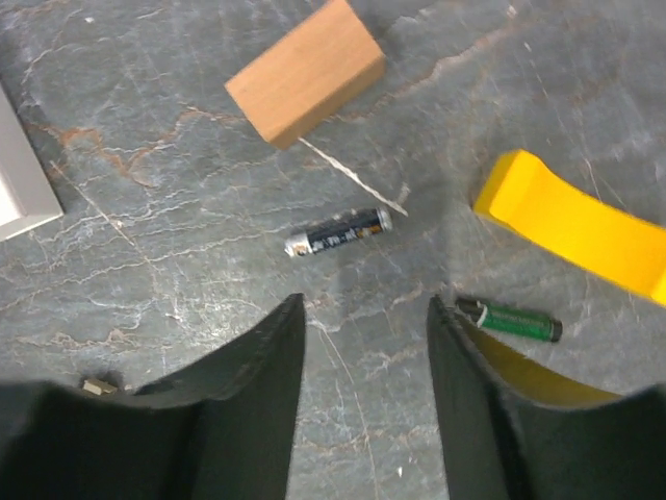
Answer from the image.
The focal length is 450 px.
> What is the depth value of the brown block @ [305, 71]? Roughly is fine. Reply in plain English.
The brown block @ [305, 71] sits about 15 cm away.
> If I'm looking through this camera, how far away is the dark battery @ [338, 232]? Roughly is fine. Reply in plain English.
Approximately 17 cm.
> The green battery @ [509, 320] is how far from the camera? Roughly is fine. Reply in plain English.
It's 17 cm away.
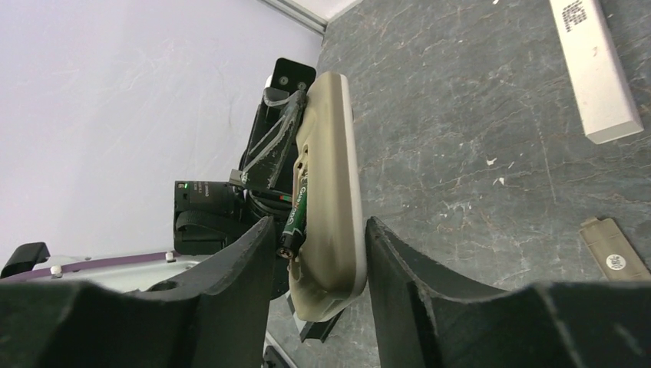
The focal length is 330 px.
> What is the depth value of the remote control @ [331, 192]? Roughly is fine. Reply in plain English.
The remote control @ [331, 192] sits about 14 cm away.
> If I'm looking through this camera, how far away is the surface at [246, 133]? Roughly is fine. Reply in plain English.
Approximately 79 cm.
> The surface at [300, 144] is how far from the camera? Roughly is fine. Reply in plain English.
It's 19 cm away.
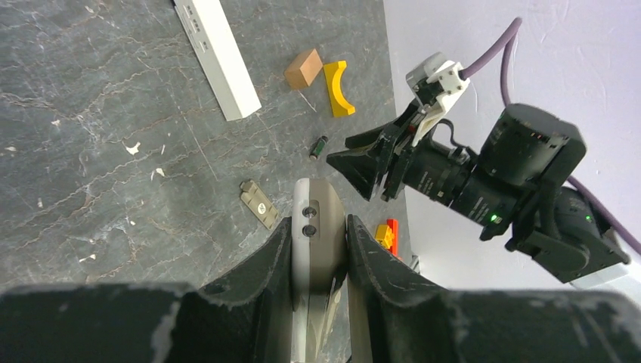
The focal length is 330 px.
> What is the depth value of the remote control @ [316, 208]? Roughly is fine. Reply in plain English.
The remote control @ [316, 208] sits about 12 cm away.
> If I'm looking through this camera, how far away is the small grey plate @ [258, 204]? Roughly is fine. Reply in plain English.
Approximately 34 cm.
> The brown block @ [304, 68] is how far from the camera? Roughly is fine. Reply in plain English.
It's 38 cm away.
